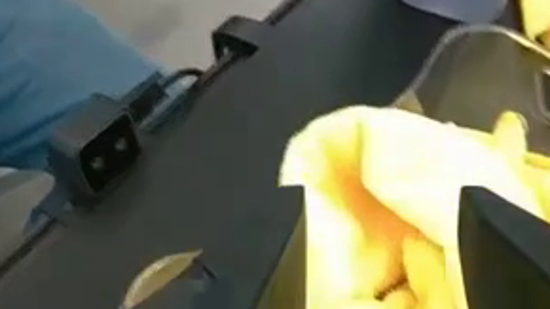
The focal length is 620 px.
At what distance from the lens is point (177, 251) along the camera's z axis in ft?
1.19

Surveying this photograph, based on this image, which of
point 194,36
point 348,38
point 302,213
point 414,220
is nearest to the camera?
point 302,213

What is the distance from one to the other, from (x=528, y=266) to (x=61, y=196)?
0.35 meters

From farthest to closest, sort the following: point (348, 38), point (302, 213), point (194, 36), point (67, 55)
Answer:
point (194, 36), point (67, 55), point (348, 38), point (302, 213)

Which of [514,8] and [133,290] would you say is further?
[514,8]

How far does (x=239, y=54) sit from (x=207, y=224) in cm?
15.0

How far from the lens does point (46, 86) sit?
732 millimetres

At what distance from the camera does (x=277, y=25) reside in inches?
18.90

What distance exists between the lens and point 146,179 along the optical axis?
394 mm

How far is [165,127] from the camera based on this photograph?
16.52 inches

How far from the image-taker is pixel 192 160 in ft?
1.32

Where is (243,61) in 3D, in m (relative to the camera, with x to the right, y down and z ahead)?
(-0.022, -0.070, 0.456)

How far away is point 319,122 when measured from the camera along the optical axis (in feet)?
0.86

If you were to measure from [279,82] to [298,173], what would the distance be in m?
0.20

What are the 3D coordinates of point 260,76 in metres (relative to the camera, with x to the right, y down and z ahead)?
(-0.009, -0.057, 0.446)

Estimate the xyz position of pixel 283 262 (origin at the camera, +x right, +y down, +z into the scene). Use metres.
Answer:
(0.001, 0.013, 0.078)

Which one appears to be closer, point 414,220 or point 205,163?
point 414,220

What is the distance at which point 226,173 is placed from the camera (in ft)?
1.30

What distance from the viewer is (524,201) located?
254 millimetres

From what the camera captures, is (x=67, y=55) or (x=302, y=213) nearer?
(x=302, y=213)

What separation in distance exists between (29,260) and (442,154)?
0.24 m

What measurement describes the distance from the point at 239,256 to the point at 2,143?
2.443 feet

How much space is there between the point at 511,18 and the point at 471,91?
0.10 m
